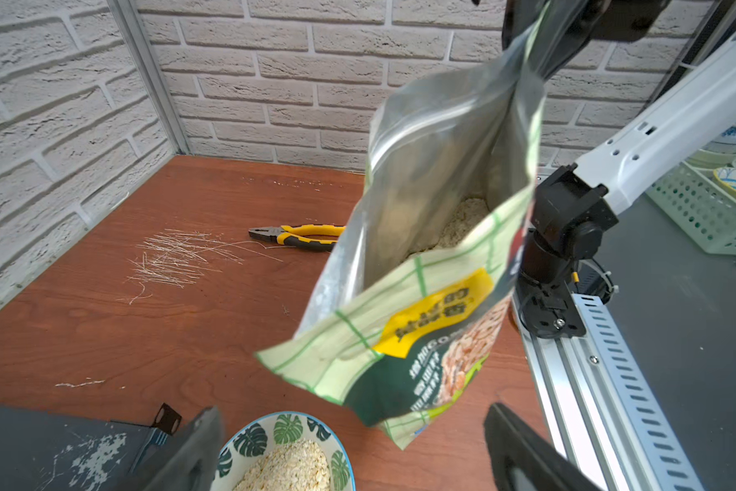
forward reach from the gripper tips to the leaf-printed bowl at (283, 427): 104 millimetres
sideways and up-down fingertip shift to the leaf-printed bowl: Left 68 millimetres / down 164 millimetres
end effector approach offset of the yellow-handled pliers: 370 millimetres
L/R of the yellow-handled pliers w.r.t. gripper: Left
